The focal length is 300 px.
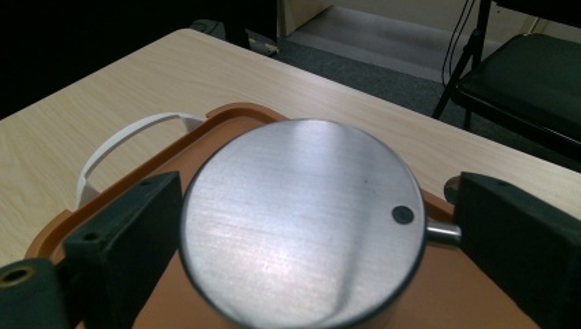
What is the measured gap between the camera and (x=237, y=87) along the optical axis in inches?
16.79

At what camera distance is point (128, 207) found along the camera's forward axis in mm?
70

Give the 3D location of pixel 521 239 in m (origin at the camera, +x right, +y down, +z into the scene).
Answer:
(0.055, 0.018, 0.071)

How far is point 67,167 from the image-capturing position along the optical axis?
0.346 meters

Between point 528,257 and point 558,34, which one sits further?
point 558,34

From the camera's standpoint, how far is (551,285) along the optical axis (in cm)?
6.4

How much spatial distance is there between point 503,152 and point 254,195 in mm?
344

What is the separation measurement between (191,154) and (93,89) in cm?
33.9

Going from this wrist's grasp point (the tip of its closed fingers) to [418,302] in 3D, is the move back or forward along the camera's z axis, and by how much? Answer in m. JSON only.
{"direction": "forward", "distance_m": 0.031}

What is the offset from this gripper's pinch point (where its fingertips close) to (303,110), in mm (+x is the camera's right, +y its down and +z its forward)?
(9, -76, 272)

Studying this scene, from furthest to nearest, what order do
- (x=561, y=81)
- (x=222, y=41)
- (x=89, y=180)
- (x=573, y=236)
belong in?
(x=561, y=81)
(x=222, y=41)
(x=89, y=180)
(x=573, y=236)

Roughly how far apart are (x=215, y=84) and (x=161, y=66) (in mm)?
117

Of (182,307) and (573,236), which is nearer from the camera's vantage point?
(573,236)

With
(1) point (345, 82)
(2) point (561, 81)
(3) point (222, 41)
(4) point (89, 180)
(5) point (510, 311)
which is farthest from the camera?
(1) point (345, 82)

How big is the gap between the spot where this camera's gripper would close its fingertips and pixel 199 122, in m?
0.142

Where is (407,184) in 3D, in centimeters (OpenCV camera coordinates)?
(2.4, 0.4, 6.2)

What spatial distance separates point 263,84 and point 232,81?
0.160ft

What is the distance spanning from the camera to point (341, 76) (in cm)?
152.9

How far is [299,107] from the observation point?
0.389m

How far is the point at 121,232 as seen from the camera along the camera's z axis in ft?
0.204

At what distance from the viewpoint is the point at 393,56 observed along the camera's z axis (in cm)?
161.4

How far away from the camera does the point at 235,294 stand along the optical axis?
5.0 cm

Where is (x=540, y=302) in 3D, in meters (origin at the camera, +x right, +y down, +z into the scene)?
(0.056, 0.031, 0.066)

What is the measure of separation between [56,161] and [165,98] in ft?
0.499

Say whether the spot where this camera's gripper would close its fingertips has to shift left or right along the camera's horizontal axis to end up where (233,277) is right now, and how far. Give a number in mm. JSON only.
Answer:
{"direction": "left", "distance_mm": 19}
